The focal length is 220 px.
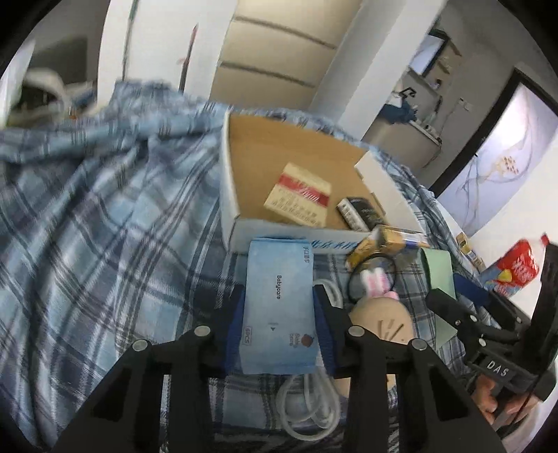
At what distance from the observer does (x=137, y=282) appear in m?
0.108

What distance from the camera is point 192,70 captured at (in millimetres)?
977

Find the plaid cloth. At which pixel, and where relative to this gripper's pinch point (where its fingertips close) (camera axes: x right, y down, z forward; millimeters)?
[104,194], offset (-149, -70, 5)

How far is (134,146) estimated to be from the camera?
6.98 inches

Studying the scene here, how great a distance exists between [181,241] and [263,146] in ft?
0.628

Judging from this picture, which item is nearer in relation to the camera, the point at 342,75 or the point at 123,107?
the point at 123,107

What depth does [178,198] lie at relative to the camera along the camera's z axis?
0.165 metres

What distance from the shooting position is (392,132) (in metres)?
1.223

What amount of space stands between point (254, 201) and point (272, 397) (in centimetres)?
16.8

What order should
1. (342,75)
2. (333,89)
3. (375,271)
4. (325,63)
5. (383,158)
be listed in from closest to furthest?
(375,271)
(383,158)
(325,63)
(342,75)
(333,89)

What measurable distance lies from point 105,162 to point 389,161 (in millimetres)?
468

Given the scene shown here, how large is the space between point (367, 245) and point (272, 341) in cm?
12.0

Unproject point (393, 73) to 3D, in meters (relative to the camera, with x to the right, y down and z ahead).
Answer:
(0.693, -0.979, 0.879)

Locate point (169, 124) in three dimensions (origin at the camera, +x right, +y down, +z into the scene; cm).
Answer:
(-12.9, -13.0, 20.3)

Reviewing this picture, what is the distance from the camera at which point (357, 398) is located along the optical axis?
1.73 inches

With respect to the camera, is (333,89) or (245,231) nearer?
(245,231)

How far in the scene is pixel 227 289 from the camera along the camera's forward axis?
5.77 inches

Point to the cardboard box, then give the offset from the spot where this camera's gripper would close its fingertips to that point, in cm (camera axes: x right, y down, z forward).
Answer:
[230,194], offset (-3.2, -6.2, 1.0)

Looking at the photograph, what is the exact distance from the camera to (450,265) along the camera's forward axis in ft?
0.594
